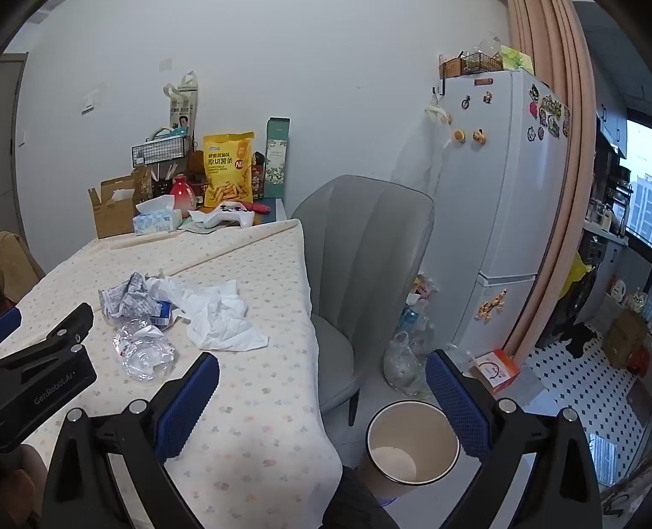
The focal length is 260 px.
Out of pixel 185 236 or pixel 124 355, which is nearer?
pixel 124 355

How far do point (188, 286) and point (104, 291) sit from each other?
19.1cm

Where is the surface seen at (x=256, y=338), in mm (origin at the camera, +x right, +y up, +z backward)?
(-91, -95, -321)

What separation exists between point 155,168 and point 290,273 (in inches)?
33.33

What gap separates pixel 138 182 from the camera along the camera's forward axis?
63.8 cm

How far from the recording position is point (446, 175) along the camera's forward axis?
3.559ft

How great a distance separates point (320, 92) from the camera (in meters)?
0.990

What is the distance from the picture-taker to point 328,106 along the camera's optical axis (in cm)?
102.6

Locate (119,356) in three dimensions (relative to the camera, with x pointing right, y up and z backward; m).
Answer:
(-0.253, -0.110, -0.231)

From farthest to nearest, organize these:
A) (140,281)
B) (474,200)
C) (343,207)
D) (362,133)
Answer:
(362,133) → (474,200) → (343,207) → (140,281)

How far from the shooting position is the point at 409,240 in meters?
0.568

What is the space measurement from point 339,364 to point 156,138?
1.147 meters

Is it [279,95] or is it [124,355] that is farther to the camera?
[279,95]

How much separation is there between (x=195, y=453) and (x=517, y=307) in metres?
1.414

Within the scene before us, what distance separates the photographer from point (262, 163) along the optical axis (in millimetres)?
995

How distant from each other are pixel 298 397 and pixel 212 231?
55.5 centimetres

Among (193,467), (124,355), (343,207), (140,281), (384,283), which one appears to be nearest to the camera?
(193,467)

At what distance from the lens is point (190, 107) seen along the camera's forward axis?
0.844 m

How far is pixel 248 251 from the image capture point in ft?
1.900

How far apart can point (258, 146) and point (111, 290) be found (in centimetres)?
97.7

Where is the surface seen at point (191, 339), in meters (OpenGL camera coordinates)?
(-0.179, -0.099, -0.306)

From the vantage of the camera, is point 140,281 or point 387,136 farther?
point 387,136

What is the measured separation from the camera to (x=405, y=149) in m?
1.153
